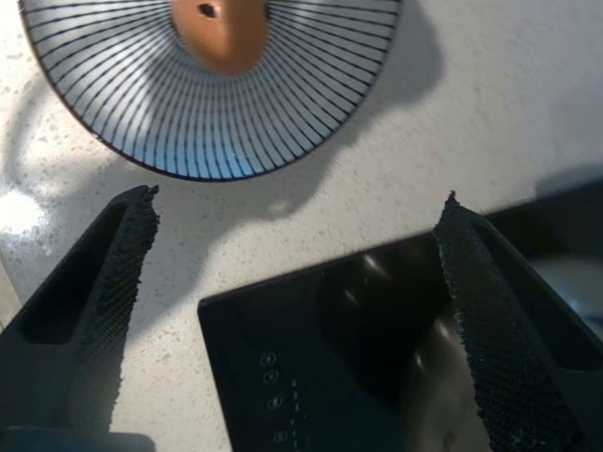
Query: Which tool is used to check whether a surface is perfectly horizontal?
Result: A spirit level
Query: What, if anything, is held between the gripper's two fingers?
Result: Nothing is held between the gripper's fingers.
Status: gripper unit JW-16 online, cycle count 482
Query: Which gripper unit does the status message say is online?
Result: The status message says unit JW-16 is online.
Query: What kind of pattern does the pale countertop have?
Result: Small speckles
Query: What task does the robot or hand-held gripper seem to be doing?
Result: It seems to be doing a kitchen task, perhaps moving the brown egg-like item on or off the dish.
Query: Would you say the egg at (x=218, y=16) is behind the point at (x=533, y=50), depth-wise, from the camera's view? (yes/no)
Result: no
